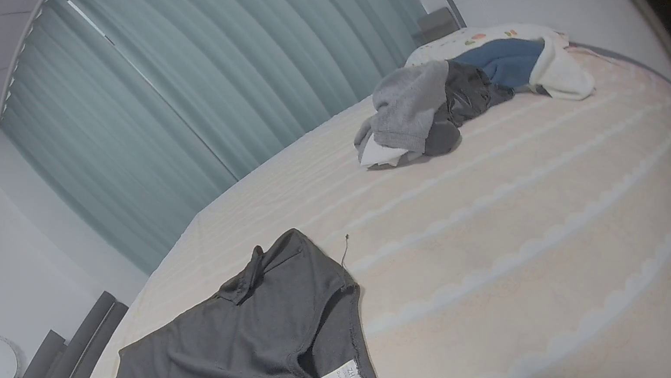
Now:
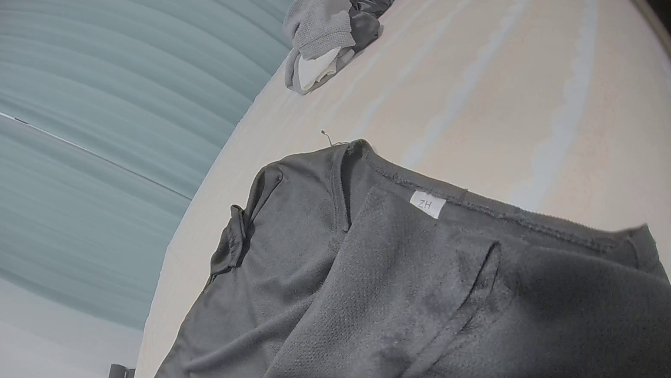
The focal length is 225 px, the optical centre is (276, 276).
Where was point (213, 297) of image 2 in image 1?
[211, 312]
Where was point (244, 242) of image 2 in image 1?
[249, 289]
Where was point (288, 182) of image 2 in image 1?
[302, 261]
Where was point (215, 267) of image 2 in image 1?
[222, 292]
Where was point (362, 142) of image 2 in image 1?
[355, 286]
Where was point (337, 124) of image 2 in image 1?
[360, 237]
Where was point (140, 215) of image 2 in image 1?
[185, 173]
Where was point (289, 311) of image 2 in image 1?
[249, 376]
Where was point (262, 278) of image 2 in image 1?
[246, 333]
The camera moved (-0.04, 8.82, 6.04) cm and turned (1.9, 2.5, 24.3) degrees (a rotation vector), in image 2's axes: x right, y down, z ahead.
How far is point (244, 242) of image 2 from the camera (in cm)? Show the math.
Match in image 1: (249, 289)
Lens distortion: small
With the camera's turn undone = (249, 289) rotated by (-1.9, -2.5, -24.3) degrees = (249, 308)
Disparity in y = 308 - 242 = 66 px
Pixels from centre = 308 - 276 = 32 px
Depth = (focal length * move down - pixels from centre * move ahead) / disparity = (225 * 8.82 - 32 * 6.04) / 66 = (1984.5 - 193.28) / 66 = 1791.22 / 66 = 27.1 cm
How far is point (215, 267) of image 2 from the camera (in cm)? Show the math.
Match in image 1: (222, 292)
Lens distortion: small
With the camera's turn undone = (222, 292) rotated by (-1.9, -2.5, -24.3) degrees = (225, 323)
Disparity in y = 323 - 267 = 56 px
Pixels from centre = 323 - 276 = 47 px
Depth = (focal length * move down - pixels from centre * move ahead) / disparity = (225 * 8.82 - 47 * 6.04) / 56 = (1984.5 - 283.88) / 56 = 1700.62 / 56 = 30.4 cm
